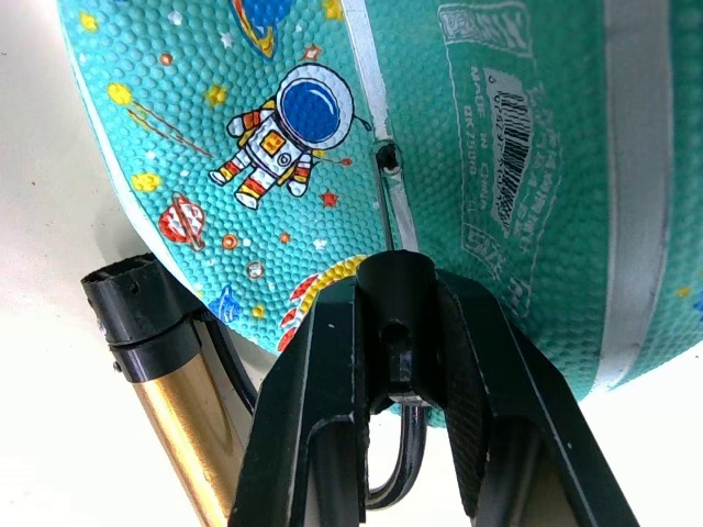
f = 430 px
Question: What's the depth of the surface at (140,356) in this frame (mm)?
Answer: 143

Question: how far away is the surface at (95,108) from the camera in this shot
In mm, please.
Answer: 92

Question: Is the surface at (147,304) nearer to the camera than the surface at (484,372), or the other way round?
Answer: surface at (484,372)

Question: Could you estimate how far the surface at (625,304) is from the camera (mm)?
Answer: 67

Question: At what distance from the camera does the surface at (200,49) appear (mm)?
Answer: 91

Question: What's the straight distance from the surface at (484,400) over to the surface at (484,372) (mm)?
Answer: 4

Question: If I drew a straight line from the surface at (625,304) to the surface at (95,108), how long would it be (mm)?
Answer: 108

